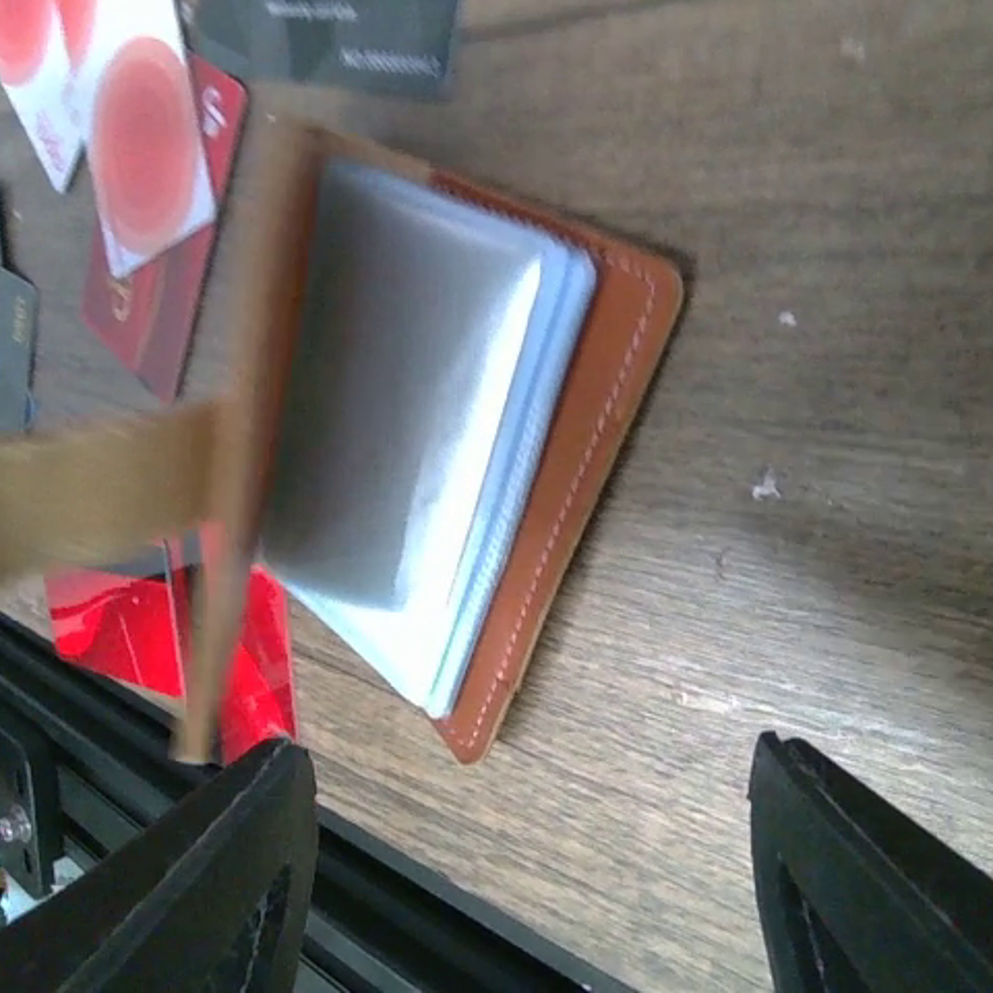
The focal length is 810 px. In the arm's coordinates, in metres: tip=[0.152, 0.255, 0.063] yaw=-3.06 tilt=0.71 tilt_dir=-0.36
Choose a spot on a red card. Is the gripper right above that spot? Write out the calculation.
Red card: at (143, 311)
Where the gripper would land: (722, 665)
Error right in the image ≈ -0.171 m
Error up in the image ≈ 0.065 m
Image right, in the arm's axes = (cos(yaw), sin(yaw)) = (cos(-3.06), sin(-3.06)) = (-0.997, -0.082)
Image up, in the arm's axes = (-sin(yaw), cos(yaw)) = (0.082, -0.997)
Move = error right × image right + error up × image up = -0.171 × (-0.997, -0.082) + 0.065 × (0.082, -0.997) = (0.176, -0.051) m
Goal = tip + move = (0.152, 0.255) + (0.176, -0.051) = (0.328, 0.204) m
Length of the move = √(0.176² + (-0.051)²) = 0.183 m
Lined up (within 0.02 m)? 0.183 ≥ 0.02, so no
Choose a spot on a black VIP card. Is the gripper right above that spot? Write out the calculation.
Black VIP card: at (379, 46)
Where the gripper would land: (722, 665)
Error right in the image ≈ -0.075 m
Error up in the image ≈ 0.112 m
Image right, in the arm's axes = (cos(yaw), sin(yaw)) = (cos(-3.06), sin(-3.06)) = (-0.997, -0.082)
Image up, in the arm's axes = (-sin(yaw), cos(yaw)) = (0.082, -0.997)
Move = error right × image right + error up × image up = -0.075 × (-0.997, -0.082) + 0.112 × (0.082, -0.997) = (0.084, -0.106) m
Goal = tip + move = (0.152, 0.255) + (0.084, -0.106) = (0.236, 0.149) m
Length of the move = √(0.084² + (-0.106)²) = 0.135 m
Lined up (within 0.02 m)? 0.135 ≥ 0.02, so no
